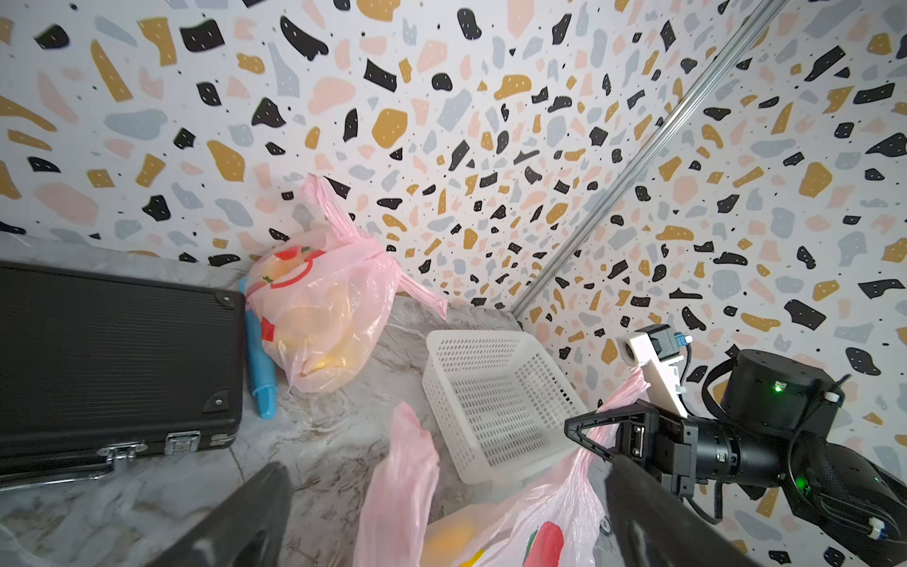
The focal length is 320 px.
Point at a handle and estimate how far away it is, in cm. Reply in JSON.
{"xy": [121, 453], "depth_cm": 30.6}
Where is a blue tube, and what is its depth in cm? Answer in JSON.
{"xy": [262, 376], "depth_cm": 43.8}
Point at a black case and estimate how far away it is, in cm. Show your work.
Pixel: (124, 353)
Endpoints: (122, 277), (122, 465)
Apparent size = 465 - 277 = 188 px
Real size ~ 21.4 cm
Distance from the camera = focal length * real size / apparent size = 320 * 21.4 / 188 = 36.4 cm
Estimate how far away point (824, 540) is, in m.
0.55
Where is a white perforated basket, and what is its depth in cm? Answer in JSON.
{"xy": [502, 396], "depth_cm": 71.9}
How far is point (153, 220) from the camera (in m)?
0.48
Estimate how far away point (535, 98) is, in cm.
60.8
